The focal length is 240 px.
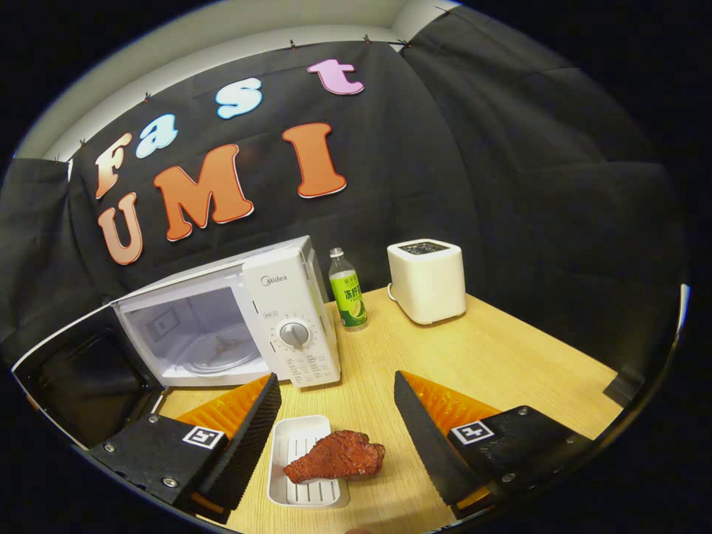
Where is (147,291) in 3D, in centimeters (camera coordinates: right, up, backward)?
(-34.4, -4.5, -27.9)

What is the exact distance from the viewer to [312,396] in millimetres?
312

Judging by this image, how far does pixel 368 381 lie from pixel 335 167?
667 millimetres

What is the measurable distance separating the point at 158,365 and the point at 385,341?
1.584ft

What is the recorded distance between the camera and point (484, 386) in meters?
0.249

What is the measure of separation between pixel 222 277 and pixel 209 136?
692mm

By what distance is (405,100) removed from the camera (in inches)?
26.39

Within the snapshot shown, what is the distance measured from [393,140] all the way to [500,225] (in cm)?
49.2

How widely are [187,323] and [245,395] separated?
55.0cm

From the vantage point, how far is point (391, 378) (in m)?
0.324

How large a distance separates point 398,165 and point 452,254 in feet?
1.526

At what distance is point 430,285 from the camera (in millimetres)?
419

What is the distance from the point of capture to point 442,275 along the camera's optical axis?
415mm

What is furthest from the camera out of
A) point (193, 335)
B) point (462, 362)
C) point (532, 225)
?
point (532, 225)

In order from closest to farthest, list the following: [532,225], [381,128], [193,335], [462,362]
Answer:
[462,362], [193,335], [532,225], [381,128]

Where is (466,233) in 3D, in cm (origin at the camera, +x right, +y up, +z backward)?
(40.5, 13.9, -79.0)

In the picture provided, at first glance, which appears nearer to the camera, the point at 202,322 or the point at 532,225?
the point at 202,322

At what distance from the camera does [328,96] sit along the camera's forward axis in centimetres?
63.1

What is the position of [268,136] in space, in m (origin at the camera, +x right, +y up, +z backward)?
(-0.272, 0.489, -0.631)

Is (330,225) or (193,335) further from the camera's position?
(330,225)

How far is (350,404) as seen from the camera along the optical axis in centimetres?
28.2

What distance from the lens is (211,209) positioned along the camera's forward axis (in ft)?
2.123

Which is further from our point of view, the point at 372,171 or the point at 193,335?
the point at 372,171
